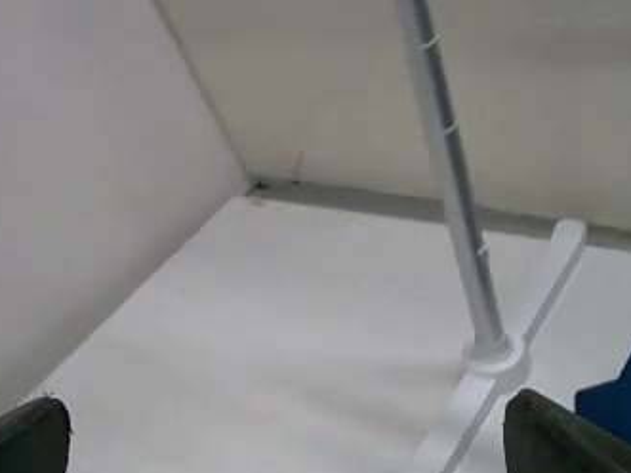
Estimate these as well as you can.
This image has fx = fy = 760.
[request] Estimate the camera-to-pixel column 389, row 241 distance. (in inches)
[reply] 34.9 inches.
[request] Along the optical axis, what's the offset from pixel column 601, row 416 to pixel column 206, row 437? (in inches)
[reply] 5.7 inches.
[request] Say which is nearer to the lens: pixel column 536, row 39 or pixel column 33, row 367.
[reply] Pixel column 536, row 39.
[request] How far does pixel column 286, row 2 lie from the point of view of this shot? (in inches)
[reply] 34.5 inches.
